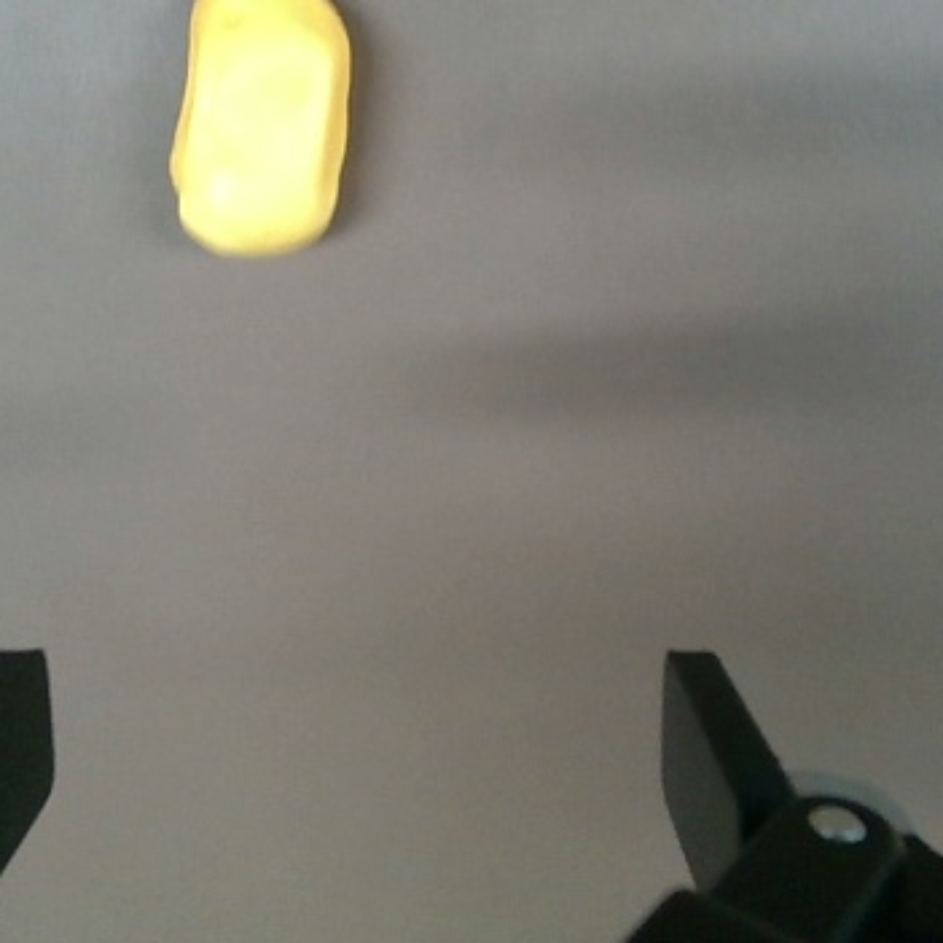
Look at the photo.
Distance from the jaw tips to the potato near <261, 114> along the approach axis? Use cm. Still 16.4 cm.
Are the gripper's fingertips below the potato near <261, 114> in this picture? Yes.
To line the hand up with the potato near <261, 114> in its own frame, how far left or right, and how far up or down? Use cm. You'd move 4.0 cm left and 11.3 cm up.
